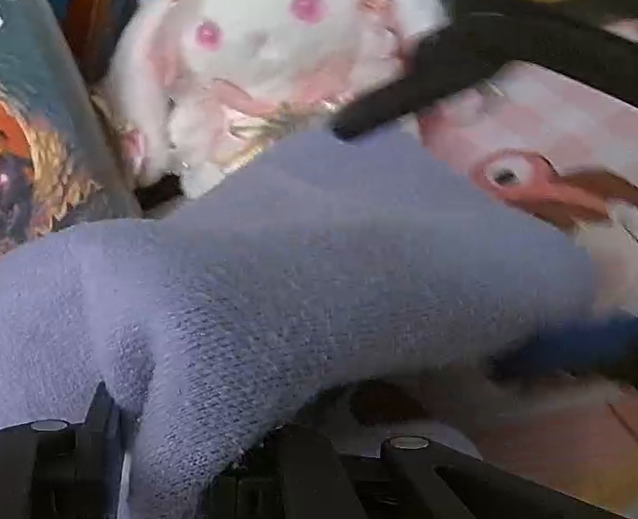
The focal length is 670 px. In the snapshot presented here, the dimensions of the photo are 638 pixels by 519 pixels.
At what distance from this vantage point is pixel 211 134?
40.7 centimetres

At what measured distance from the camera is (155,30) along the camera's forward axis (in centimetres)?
38.4

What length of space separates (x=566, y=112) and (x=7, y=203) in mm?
378

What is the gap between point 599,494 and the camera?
0.729ft

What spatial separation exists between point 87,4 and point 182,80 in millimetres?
137

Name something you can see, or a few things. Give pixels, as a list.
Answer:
- lilac knitted garment (250, 279)

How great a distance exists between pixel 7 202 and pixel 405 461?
38.8cm

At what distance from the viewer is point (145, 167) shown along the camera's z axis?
427 millimetres

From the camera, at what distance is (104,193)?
1.334ft

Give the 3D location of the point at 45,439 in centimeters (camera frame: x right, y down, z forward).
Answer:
(-4.0, 2.8, 9.2)

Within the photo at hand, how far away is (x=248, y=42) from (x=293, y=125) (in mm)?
57

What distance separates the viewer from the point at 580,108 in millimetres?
416

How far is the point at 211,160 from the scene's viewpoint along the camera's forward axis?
413 millimetres

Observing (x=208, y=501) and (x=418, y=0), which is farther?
(x=418, y=0)

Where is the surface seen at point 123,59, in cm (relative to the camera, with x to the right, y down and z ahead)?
(-12.4, -13.1, 40.8)

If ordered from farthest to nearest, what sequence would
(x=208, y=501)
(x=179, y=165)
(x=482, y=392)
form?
(x=179, y=165) > (x=482, y=392) > (x=208, y=501)

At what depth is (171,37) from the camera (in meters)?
0.379

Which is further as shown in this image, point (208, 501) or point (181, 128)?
point (181, 128)
